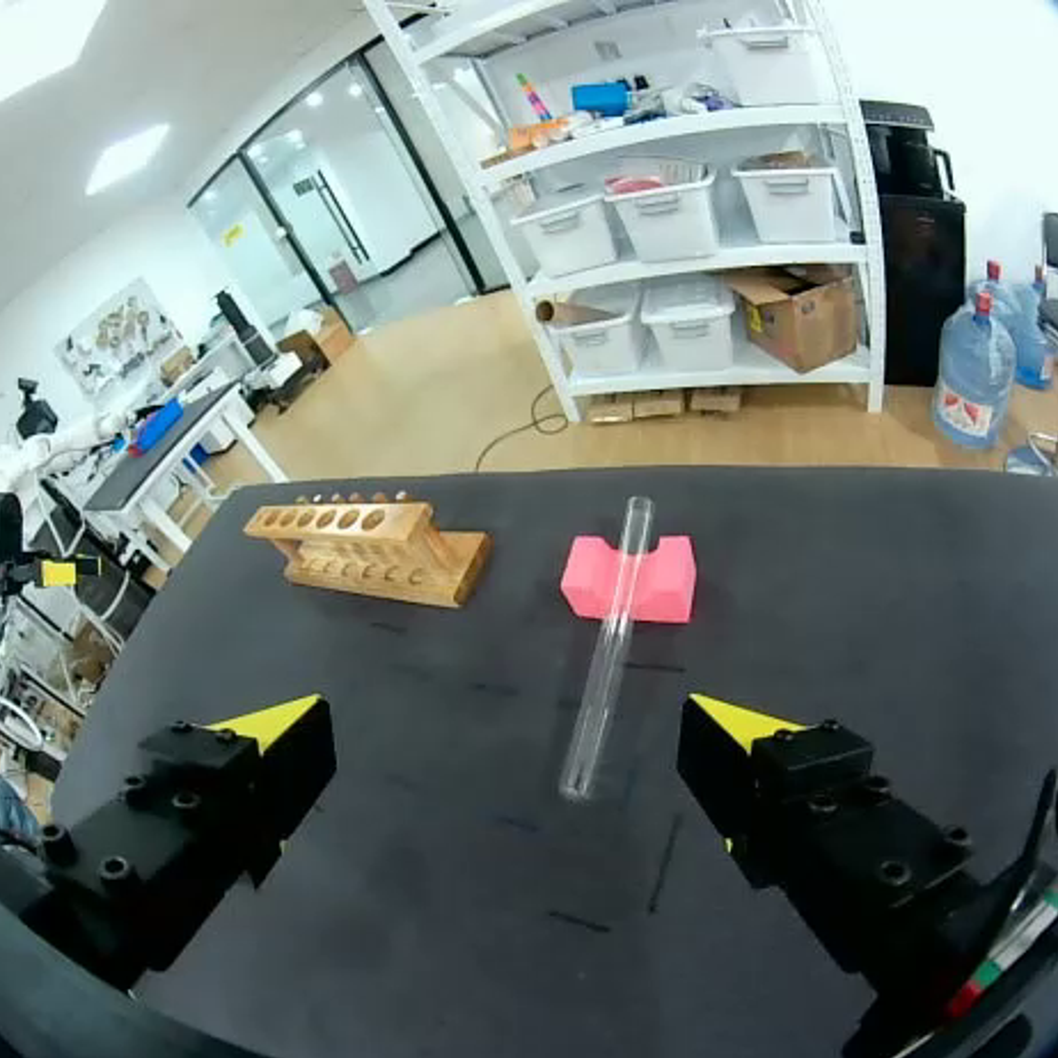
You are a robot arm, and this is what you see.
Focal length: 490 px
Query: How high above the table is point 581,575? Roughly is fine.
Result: 0.04 metres
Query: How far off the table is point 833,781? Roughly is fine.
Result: 0.19 metres
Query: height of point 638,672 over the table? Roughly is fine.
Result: 0.00 metres
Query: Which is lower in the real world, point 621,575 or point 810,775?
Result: point 621,575
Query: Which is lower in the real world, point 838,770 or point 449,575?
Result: point 449,575
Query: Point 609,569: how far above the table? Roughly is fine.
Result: 0.03 metres
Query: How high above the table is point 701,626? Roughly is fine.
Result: 0.00 metres
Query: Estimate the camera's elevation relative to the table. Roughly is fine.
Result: 0.28 metres
